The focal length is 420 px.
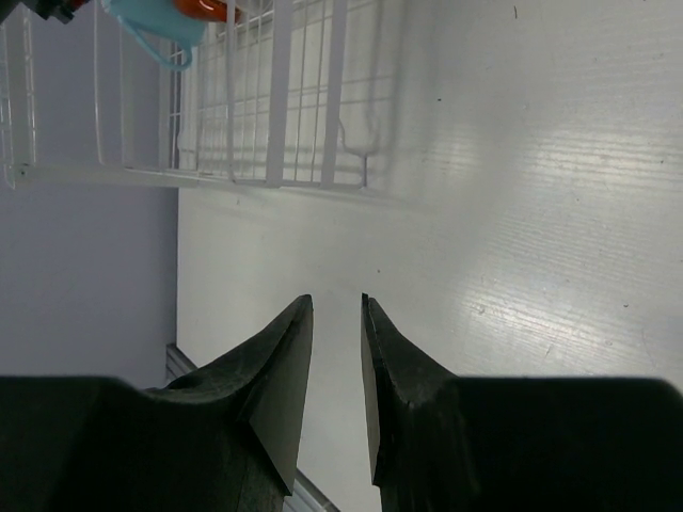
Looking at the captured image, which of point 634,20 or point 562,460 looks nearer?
point 562,460

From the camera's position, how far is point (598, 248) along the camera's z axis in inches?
10.02

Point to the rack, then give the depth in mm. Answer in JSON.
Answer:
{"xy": [278, 107], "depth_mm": 325}

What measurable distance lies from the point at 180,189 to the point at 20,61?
1.158 ft

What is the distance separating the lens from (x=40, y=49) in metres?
0.608

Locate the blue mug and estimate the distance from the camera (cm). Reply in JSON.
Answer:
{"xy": [160, 27], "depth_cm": 49.5}

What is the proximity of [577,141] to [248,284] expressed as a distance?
0.444 metres

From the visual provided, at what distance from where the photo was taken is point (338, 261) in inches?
17.15

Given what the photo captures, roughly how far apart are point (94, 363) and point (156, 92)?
0.491 metres

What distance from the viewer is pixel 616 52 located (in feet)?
0.791

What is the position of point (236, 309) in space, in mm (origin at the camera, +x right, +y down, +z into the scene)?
(-167, 83, 614)

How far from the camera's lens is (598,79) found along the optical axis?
24.9 centimetres

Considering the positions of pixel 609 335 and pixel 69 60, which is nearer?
pixel 609 335

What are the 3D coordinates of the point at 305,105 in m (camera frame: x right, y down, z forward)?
(-0.049, -0.164, 0.462)

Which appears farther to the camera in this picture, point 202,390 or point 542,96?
point 542,96

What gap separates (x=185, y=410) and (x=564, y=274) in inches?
10.86

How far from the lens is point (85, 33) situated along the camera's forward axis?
25.06 inches

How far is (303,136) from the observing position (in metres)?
0.467

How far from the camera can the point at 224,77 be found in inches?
23.34
